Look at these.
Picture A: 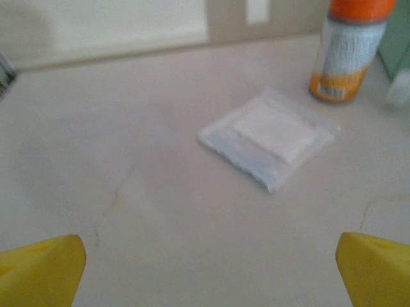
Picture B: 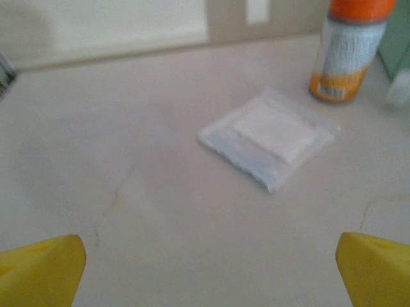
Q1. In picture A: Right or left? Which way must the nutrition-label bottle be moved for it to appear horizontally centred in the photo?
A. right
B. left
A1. B

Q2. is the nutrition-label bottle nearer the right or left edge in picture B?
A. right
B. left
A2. A

